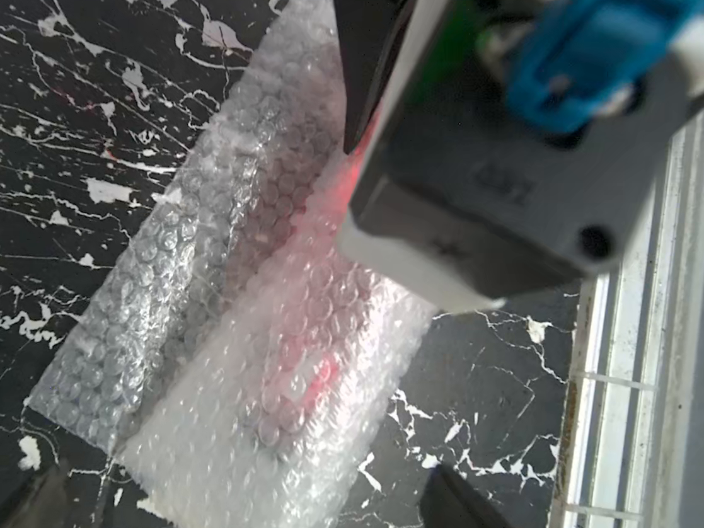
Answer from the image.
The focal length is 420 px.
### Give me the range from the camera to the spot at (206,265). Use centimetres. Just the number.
19.4

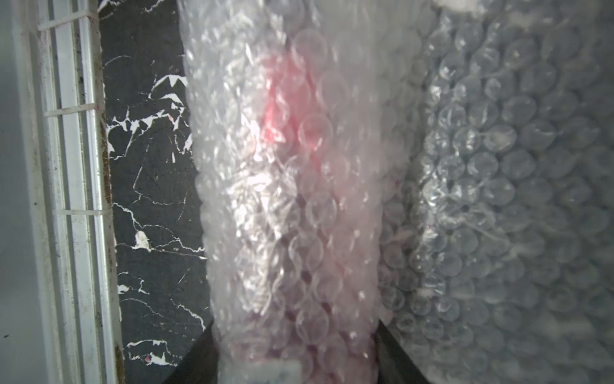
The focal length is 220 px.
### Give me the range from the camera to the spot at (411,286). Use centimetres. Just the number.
10.1

